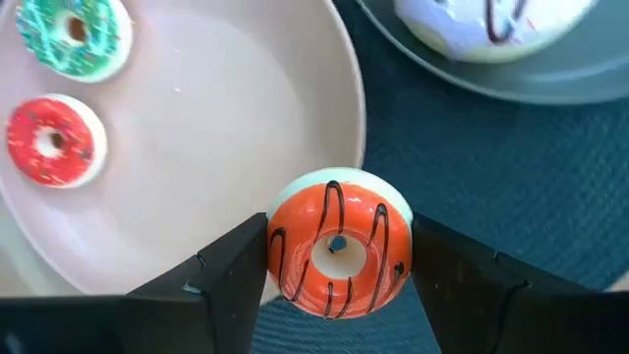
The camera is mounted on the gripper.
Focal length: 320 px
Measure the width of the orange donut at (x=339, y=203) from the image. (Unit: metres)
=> 0.042 m
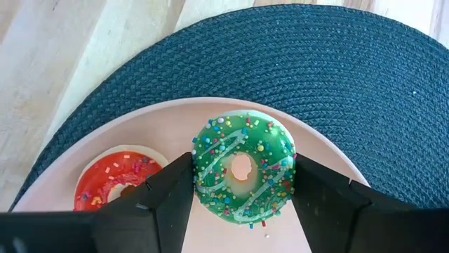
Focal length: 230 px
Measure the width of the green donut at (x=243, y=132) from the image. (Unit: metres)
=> 0.041 m
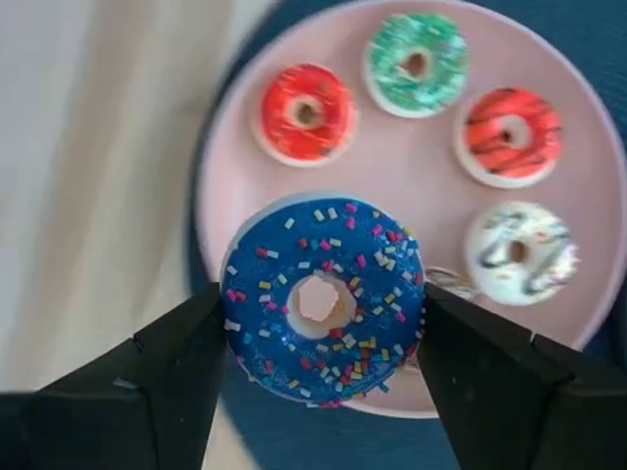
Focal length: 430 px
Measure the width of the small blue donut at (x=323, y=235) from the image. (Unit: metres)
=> 0.043 m
